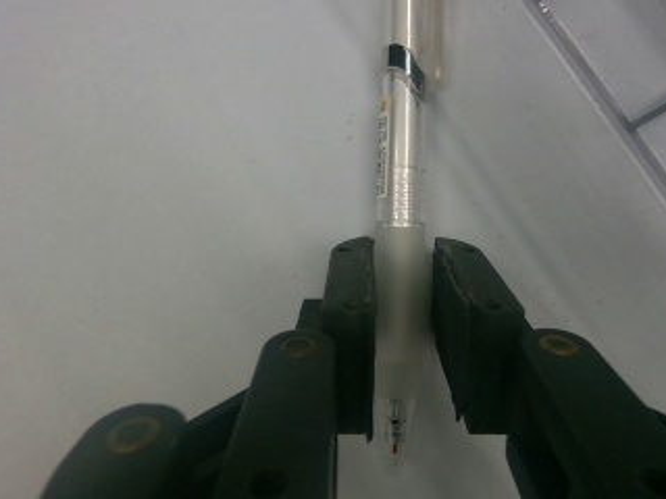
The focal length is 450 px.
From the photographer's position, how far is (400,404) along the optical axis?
0.09 meters

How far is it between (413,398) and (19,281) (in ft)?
0.34

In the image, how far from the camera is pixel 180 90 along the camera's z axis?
12.1 cm

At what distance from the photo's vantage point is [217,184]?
0.12 m

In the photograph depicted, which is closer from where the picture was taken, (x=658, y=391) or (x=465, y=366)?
(x=465, y=366)

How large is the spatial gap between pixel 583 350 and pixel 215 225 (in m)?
0.09

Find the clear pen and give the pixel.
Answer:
[398, 177]

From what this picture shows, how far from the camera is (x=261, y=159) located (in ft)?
0.39

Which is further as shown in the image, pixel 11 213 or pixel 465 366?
pixel 11 213

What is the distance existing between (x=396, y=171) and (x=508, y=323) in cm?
3.9

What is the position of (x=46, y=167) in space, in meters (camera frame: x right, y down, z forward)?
(-0.075, -0.022, 0.124)

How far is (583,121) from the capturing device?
11.0 cm

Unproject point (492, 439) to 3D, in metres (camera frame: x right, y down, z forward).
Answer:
(0.039, 0.047, 0.108)

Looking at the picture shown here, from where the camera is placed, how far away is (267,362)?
0.07 meters

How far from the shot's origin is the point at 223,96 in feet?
0.39

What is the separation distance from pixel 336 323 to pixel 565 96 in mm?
86

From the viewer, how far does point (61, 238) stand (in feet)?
0.40
